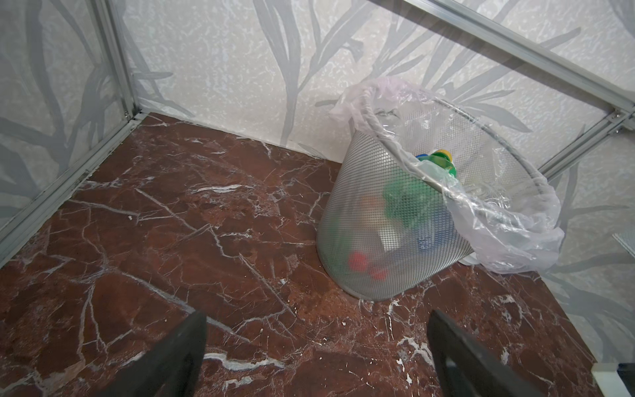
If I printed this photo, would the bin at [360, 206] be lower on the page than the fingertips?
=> no
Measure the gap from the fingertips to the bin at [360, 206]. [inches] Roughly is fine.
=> 9 inches
